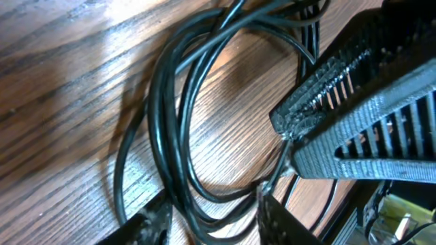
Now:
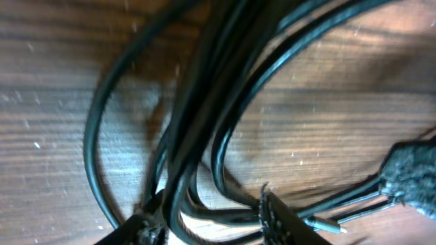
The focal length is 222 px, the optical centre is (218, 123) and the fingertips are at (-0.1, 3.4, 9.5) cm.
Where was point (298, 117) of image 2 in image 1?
[220, 130]
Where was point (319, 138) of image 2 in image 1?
[243, 129]
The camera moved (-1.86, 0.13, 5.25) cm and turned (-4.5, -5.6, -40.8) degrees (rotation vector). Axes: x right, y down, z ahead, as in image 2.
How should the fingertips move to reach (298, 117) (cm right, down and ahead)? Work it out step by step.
Match in image 1: (220, 130)
Lens distortion: small
With the camera's turn undone = (220, 130) rotated by (4.5, 5.6, 40.8) degrees = (241, 121)
Disparity in x = 241 − 298 = -57 px
Pixels from centre = 241 − 218 = 23 px
Depth = (focal length × move right − pixels from centre × move ahead) ÷ disparity = (222 × (-1.86) − 23 × 5.25) ÷ (-57) = (-412.92 − 120.75) ÷ (-57) = -533.67 ÷ (-57) = 9.4 cm
Right of the camera = (x − centre x) × depth ÷ focal length = (298 − 218) × 9.4 ÷ 222 = 3.4 cm
Down from the camera = (y − centre y) × depth ÷ focal length = (117 − 123) × 9.4 ÷ 222 = -0.3 cm
Offset = (right, down, depth) − fingertips = (3.4, -0.3, 9.4) − (-0.1, 3.4, 9.5) = (3.5, -3.7, -0.1) cm
Between the fingers? no
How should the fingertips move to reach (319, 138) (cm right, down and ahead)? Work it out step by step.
Match in image 1: (243, 129)
Lens distortion: small
With the camera's turn undone = (243, 129) rotated by (4.5, 5.6, 40.8) degrees = (259, 135)
Disparity in x = 259 − 319 = -60 px
Pixels from centre = 259 − 218 = 41 px
Depth = (focal length × move right − pixels from centre × move ahead) ÷ disparity = (222 × (-1.86) − 41 × 5.25) ÷ (-60) = (-412.92 − 215.25) ÷ (-60) = -628.17 ÷ (-60) = 10.5 cm
Right of the camera = (x − centre x) × depth ÷ focal length = (319 − 218) × 10.5 ÷ 222 = 4.8 cm
Down from the camera = (y − centre y) × depth ÷ focal length = (138 − 123) × 10.5 ÷ 222 = 0.7 cm
Offset = (right, down, depth) − fingertips = (4.8, 0.7, 10.5) − (-0.1, 3.4, 9.5) = (4.9, -2.7, 1.0) cm
Between the fingers? no
